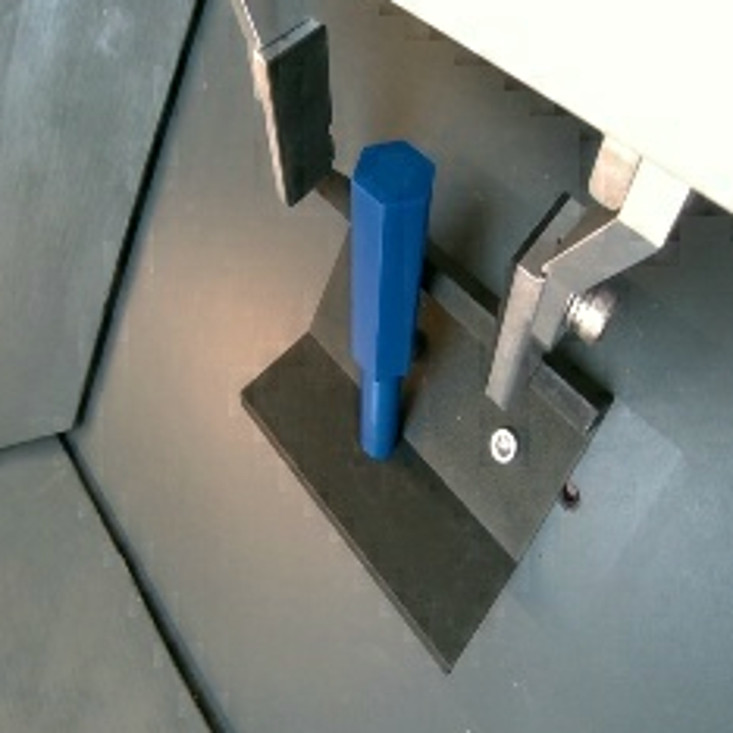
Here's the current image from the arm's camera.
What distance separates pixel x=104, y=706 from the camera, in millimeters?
279 millimeters
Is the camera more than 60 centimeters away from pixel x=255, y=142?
nope
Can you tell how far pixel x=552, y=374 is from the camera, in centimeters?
13.6 centimeters
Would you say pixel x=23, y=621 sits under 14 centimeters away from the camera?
nope
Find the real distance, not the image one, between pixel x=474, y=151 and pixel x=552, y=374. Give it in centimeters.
9.2 centimeters
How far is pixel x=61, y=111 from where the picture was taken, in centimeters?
28.4 centimeters
